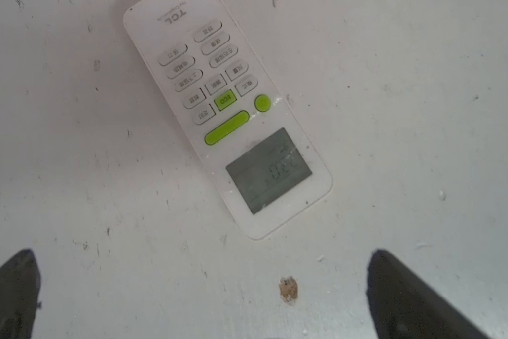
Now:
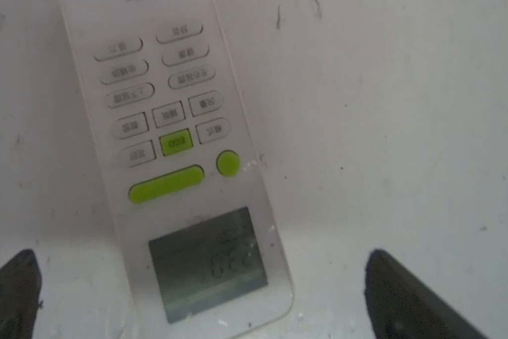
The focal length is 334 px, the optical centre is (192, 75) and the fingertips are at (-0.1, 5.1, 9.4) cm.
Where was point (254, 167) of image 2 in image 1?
[281, 101]
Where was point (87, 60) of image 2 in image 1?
[156, 67]
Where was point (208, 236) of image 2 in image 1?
[263, 154]
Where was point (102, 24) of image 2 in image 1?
[159, 42]
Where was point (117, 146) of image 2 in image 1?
[189, 113]
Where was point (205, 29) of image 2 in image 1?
[224, 24]
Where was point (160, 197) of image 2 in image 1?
[225, 137]
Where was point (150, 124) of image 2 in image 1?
[205, 94]
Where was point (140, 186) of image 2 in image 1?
[210, 133]
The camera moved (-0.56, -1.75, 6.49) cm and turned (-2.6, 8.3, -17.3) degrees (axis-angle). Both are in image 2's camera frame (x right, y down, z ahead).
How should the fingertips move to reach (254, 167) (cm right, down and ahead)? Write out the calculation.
In image 1: (281, 101)
Lens distortion: small
Corrected for the turn = (281, 101) rotated by (2.6, -8.3, 17.3) degrees = (222, 103)
Parallax in y = 103 - 167 = -64 px
Pixels from centre = 103 - 75 = 28 px
Depth = (focal length × move down - pixels from centre × move ahead) / parallax = (334 × (-1.75) - 28 × 6.49) / (-64) = (-584.5 - 181.72) / (-64) = -766.22 / (-64) = 12.0 cm
Right of the camera ≈ 2.2 cm
Down from the camera ≈ 3.1 cm
From the fingertips = (right, down, depth) - fingertips = (2.2, 3.1, 12.0) - (-0.1, 5.1, 9.4) = (2.3, -2.0, 2.6) cm
If I closed now, would that point be between the fingertips? no
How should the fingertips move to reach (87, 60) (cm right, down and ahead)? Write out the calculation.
In image 1: (156, 67)
Lens distortion: small
Corrected for the turn = (156, 67) rotated by (2.6, -8.3, 17.3) degrees = (113, 34)
Parallax in x = 113 - 87 = 26 px
Pixels from centre = 113 - 192 = -79 px
Depth = (focal length × move right - pixels from centre × move ahead) / parallax = (334 × (-0.56) - (-79) × 6.49) / 26 = (-187.04 - (-512.71)) / 26 = 325.67 / 26 = 12.5 cm
Right of the camera = (x - centre x) × depth / focal length = (87 - 192) × 12.5 / 334 = -3.9 cm
Down from the camera = (y - centre y) × depth / focal length = (60 - 75) × 12.5 / 334 = -0.6 cm
From the fingertips = (right, down, depth) - fingertips = (-3.9, -0.6, 12.5) - (-0.1, 5.1, 9.4) = (-3.8, -5.7, 3.1) cm
If I closed now, would that point be between the fingertips? no
